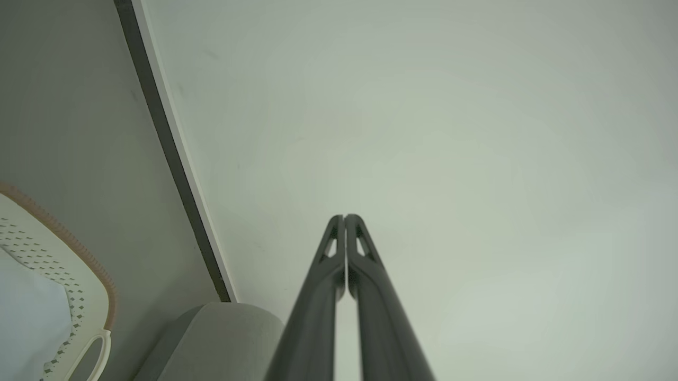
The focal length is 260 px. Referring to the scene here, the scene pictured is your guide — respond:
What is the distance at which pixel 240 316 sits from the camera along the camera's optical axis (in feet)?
2.280

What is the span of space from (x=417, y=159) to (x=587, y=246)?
0.611 metres

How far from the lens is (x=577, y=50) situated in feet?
1.740

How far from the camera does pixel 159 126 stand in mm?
655

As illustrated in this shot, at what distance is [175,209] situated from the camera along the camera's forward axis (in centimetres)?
72.7

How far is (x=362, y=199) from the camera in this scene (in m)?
0.739

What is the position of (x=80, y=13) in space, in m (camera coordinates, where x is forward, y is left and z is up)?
(0.445, 0.486, 0.357)

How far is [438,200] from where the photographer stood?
73.0 cm

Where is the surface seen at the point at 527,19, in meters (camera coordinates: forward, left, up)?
(0.514, -0.392, 0.384)

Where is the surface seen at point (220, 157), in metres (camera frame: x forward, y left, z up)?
(0.696, 0.321, 0.125)

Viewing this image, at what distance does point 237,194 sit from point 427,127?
0.552 m

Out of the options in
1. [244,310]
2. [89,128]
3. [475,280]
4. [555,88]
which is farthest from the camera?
[475,280]

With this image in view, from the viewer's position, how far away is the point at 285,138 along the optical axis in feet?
2.177

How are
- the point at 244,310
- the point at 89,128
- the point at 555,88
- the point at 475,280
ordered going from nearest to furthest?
the point at 89,128
the point at 555,88
the point at 244,310
the point at 475,280

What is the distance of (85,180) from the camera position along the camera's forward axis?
47.6 cm

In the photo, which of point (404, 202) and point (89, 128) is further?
point (404, 202)

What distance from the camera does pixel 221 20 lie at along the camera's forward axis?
0.544 m

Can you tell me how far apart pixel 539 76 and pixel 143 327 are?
1.105 meters

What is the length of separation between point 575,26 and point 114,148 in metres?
1.015

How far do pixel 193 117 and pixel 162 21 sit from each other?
21.1cm

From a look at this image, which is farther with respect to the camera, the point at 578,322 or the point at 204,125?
the point at 578,322

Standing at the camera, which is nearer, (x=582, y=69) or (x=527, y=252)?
(x=582, y=69)

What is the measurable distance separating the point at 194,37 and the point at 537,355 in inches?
61.68
